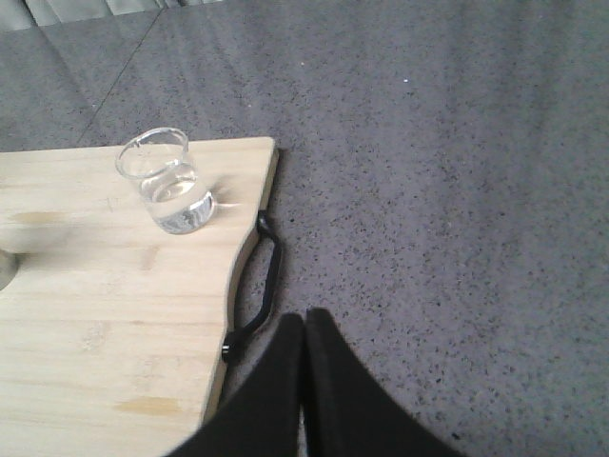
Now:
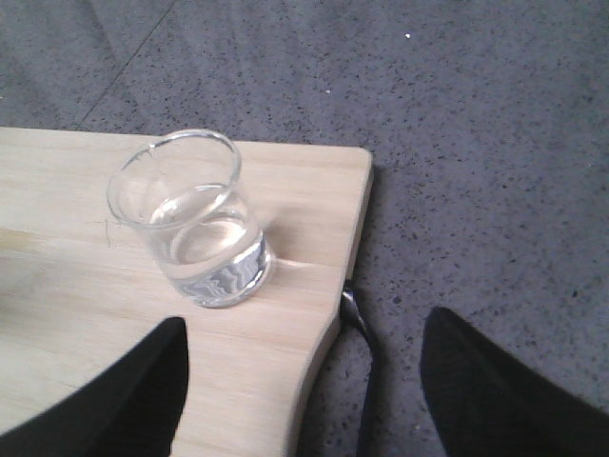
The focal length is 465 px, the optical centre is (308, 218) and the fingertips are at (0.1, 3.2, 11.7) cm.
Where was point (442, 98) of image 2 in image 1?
[323, 103]
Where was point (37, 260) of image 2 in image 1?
[65, 226]
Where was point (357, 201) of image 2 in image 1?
[265, 167]
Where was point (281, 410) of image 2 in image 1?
[223, 274]
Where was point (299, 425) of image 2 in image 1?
[235, 283]
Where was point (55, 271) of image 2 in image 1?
[79, 230]
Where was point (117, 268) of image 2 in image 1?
[120, 223]
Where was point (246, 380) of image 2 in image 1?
[203, 264]
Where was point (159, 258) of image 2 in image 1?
[147, 201]
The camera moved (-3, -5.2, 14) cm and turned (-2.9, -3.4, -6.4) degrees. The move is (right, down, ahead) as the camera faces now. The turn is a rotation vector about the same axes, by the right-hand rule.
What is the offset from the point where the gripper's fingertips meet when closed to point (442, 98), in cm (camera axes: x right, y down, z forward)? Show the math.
Match in image 1: (323, 103)
Lens distortion: small
Corrected for the turn = (323, 103) rotated by (2.9, 3.4, 6.4) degrees = (365, 81)
Parallax in x = 365 - 442 = -77 px
Pixels from centre = 365 - 308 = 57 px
Depth = (focal length × move right - pixels from centre × move ahead) / parallax = (465 × (-3) - 57 × 14) / (-77) = (-1395 - 798) / (-77) = -2193 / (-77) = 28.5 cm
Right of the camera = (x - centre x) × depth / focal length = (442 - 308) × 28.5 / 465 = 8.2 cm
Down from the camera = (y - centre y) × depth / focal length = (98 - 218) × 28.5 / 465 = -7.4 cm
Offset = (right, down, depth) - fingertips = (8.2, -7.4, 28.5) - (0.1, 3.2, 11.7) = (8.1, -10.6, 16.8) cm
Would the fingertips close on that exact spot? no
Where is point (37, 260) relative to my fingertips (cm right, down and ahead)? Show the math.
Match in image 1: (65, 226)
Lens distortion: small
Corrected for the turn = (65, 226) rotated by (2.9, 3.4, 6.4) degrees = (101, 178)
Parallax in y = 178 - 260 = -82 px
Pixels from centre = 178 - 218 = -40 px
Depth = (focal length × move down - pixels from centre × move ahead) / parallax = (465 × (-5.2) - (-40) × 14) / (-82) = (-2418 - (-560)) / (-82) = -1858 / (-82) = 22.7 cm
Right of the camera = (x - centre x) × depth / focal length = (37 - 308) × 22.7 / 465 = -13.2 cm
Down from the camera = (y - centre y) × depth / focal length = (260 - 218) × 22.7 / 465 = 2.1 cm
Offset = (right, down, depth) - fingertips = (-13.2, 2.1, 22.7) - (0.1, 3.2, 11.7) = (-13.3, -1.1, 11.0) cm
Would the fingertips close on that exact spot? no
